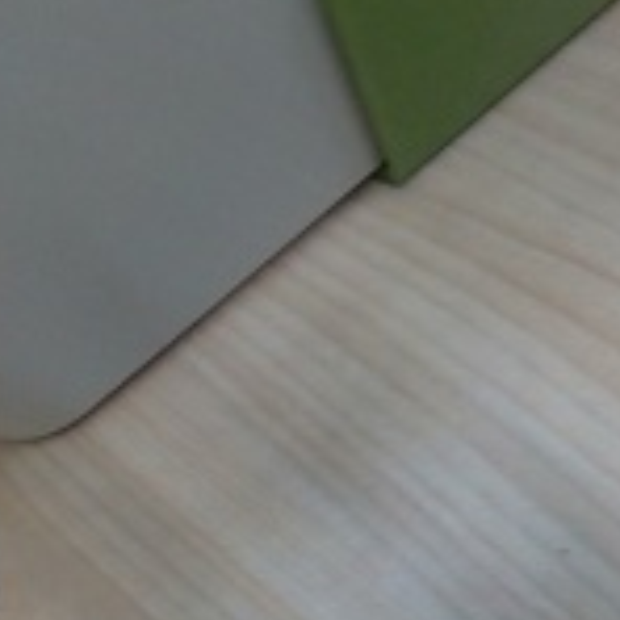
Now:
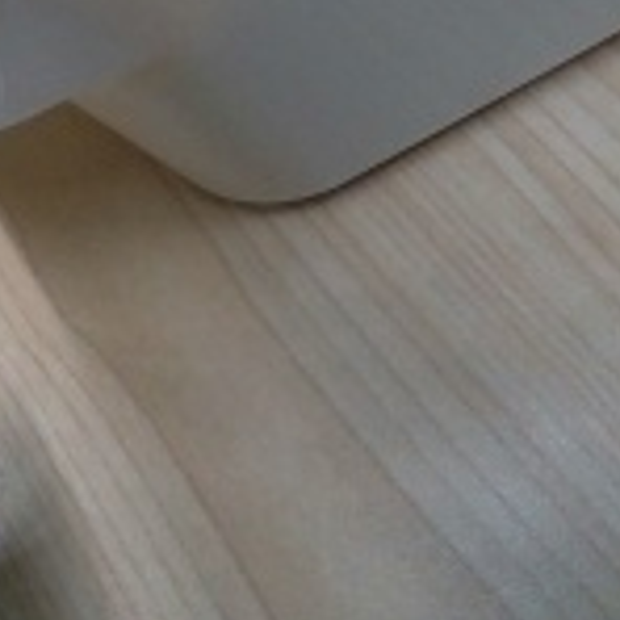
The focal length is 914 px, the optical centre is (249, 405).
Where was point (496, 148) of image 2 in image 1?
[197, 359]
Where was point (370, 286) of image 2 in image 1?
[119, 480]
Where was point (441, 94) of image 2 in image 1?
[141, 337]
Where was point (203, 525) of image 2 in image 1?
out of view
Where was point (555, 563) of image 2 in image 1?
out of view
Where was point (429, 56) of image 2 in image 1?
[118, 321]
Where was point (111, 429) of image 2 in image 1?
out of view
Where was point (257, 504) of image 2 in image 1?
out of view
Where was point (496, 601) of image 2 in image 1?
out of view
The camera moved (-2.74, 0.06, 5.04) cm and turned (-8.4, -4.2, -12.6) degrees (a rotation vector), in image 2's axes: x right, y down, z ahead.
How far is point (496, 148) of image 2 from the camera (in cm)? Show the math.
Same point in image 1: (197, 359)
Lens distortion: small
Corrected for the turn = (197, 359) rotated by (8.4, 4.2, 12.6) degrees = (290, 221)
Shift in x = 290 - 496 = -206 px
Pixels from centre = 290 - 249 = 41 px
Depth = (focal length * move right - pixels from centre * move ahead) / shift = (914 * (-2.74) - 41 * 5.04) / (-206) = (-2504.36 - 206.64) / (-206) = -2711 / (-206) = 13.2 cm
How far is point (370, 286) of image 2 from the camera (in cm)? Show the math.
Same point in image 1: (119, 480)
Lens distortion: small
Corrected for the turn = (119, 480) rotated by (8.4, 4.2, 12.6) degrees = (188, 324)
Shift in x = 188 - 370 = -182 px
Pixels from centre = 188 - 249 = -61 px
Depth = (focal length * move right - pixels from centre * move ahead) / shift = (914 * (-2.74) - (-61) * 5.04) / (-182) = (-2504.36 - (-307.44)) / (-182) = -2196.92 / (-182) = 12.1 cm
